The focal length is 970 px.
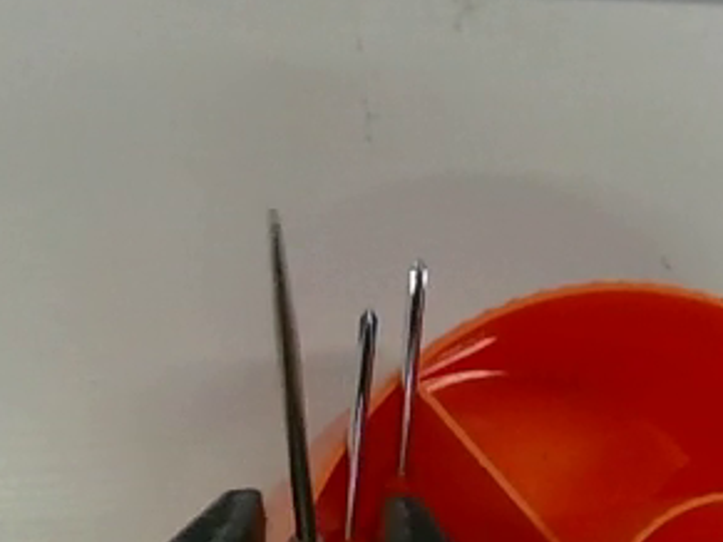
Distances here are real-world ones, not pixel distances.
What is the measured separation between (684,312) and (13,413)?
16.1 centimetres

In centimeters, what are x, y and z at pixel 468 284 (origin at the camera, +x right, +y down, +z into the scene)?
(3.1, 0.4, 28.4)

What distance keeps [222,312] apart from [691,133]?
165 millimetres

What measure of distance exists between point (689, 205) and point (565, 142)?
0.149ft

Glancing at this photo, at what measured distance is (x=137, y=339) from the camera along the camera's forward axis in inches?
10.00

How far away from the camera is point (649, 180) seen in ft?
1.023

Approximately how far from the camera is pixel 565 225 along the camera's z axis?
0.981 feet

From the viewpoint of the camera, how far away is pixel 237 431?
25.3 cm

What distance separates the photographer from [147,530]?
239 mm

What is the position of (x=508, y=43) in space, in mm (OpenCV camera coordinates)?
(45, -69, 313)

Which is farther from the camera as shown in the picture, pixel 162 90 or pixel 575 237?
pixel 575 237

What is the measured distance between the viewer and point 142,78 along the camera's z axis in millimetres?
277

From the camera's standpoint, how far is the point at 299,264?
27.2 centimetres

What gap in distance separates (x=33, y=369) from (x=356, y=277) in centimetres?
9.0

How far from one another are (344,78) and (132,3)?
63 millimetres

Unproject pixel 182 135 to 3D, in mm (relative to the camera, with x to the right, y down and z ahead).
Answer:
(-49, -37, 275)

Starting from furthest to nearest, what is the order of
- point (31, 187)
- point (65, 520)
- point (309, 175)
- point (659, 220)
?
point (659, 220) > point (309, 175) > point (31, 187) > point (65, 520)

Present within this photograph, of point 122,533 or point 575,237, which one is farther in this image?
point 575,237

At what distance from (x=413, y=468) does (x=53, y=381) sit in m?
0.115

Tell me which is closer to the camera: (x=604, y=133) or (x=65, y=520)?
(x=65, y=520)

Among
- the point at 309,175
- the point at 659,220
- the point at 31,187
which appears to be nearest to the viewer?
the point at 31,187

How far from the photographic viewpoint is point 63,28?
0.275 metres

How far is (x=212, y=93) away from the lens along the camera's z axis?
0.923 feet
